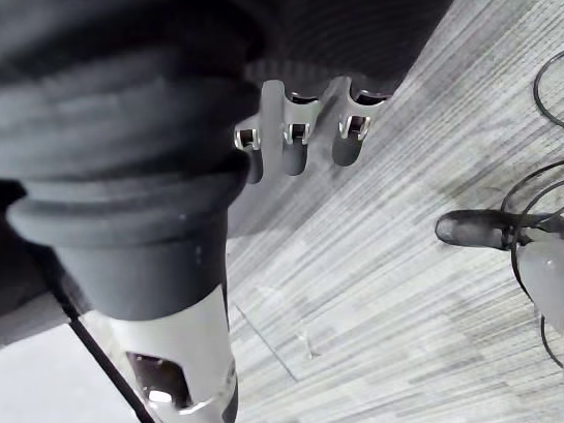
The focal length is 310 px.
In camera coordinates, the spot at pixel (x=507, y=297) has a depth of 579 millimetres.
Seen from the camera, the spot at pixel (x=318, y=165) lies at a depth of 692 millimetres.
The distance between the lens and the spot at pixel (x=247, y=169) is 64 millimetres.
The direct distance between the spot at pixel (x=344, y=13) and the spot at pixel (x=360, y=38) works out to 10 millimetres.
